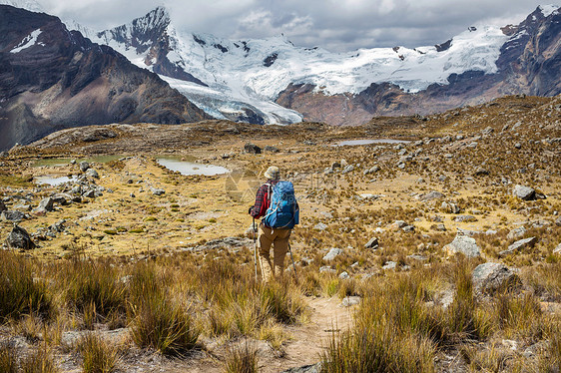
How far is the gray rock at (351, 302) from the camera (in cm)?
607.0
